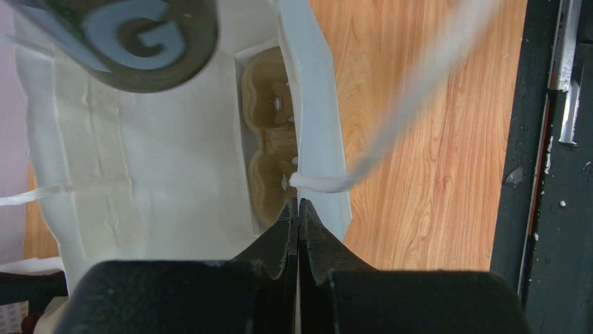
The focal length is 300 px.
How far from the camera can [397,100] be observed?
0.358 metres

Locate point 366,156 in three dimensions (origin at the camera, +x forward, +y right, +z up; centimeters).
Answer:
(36.8, 8.1, 1.6)

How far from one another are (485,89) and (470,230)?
0.526 feet

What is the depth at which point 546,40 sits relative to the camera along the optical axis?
1.058 feet

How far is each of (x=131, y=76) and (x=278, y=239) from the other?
9.0 cm

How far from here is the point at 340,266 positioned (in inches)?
2.86

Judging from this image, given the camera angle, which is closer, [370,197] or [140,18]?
[140,18]

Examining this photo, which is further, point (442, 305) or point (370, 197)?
point (370, 197)

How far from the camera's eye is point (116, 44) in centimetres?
10.5

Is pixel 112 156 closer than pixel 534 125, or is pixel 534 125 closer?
pixel 112 156

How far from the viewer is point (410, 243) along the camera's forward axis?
35.8cm

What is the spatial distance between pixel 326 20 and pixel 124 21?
0.323 m

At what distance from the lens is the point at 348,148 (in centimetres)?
37.4

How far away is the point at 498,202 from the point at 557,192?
56 millimetres

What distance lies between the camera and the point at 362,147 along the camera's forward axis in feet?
1.212

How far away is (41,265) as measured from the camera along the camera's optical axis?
0.363 meters

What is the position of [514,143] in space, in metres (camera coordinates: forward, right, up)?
(0.331, 0.238, 0.030)

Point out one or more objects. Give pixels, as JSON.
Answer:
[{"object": "white rope handle", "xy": [411, 97]}, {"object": "brown cardboard cup carrier", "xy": [268, 132]}]
